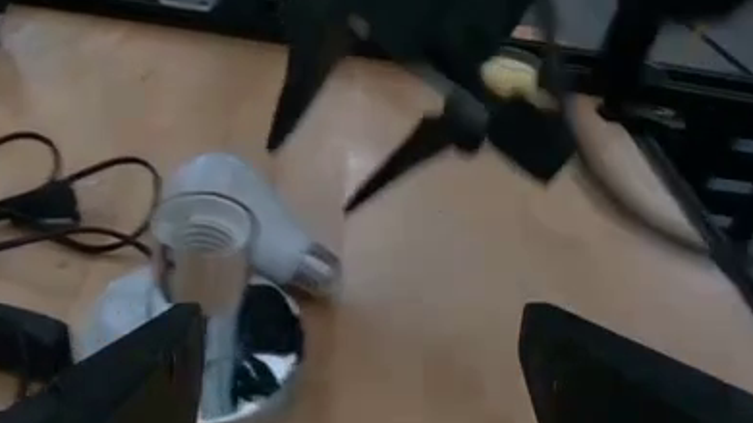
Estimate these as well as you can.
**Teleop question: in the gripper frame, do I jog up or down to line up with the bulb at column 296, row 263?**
down

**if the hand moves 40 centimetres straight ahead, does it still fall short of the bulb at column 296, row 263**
no

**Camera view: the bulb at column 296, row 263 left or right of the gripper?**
left

